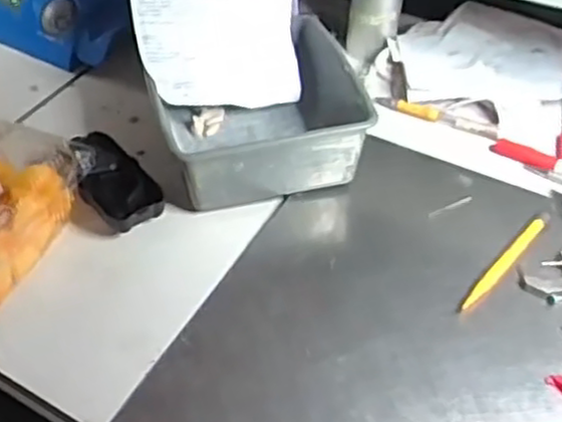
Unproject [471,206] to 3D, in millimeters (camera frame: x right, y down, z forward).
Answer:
(146, -3, 585)

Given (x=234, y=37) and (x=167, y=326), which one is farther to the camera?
(x=234, y=37)

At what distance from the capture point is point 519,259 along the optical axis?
543mm

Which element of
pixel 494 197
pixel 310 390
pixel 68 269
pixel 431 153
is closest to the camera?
pixel 310 390

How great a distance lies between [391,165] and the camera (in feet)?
2.04

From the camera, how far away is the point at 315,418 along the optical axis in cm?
44.8

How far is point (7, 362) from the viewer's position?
467mm

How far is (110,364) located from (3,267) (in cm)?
10.8

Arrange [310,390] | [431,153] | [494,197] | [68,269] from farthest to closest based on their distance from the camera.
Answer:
1. [431,153]
2. [494,197]
3. [68,269]
4. [310,390]

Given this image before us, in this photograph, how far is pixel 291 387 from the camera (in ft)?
1.51

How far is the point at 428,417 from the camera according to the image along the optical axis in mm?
448

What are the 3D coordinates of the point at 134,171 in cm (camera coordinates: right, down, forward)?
(-11.7, -3.2, 56.6)

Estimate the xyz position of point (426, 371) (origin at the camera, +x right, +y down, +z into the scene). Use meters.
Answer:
(0.092, 0.104, 0.473)

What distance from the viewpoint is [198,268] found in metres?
0.53

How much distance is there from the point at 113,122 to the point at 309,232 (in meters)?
0.23

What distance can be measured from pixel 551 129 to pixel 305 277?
277 mm

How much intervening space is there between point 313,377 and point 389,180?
0.657 feet

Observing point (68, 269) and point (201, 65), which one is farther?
point (201, 65)

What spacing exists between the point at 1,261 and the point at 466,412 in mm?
329

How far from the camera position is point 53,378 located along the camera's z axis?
0.46 m

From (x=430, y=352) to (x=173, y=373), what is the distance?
170 millimetres

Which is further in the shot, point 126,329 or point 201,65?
point 201,65

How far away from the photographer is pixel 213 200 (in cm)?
56.4
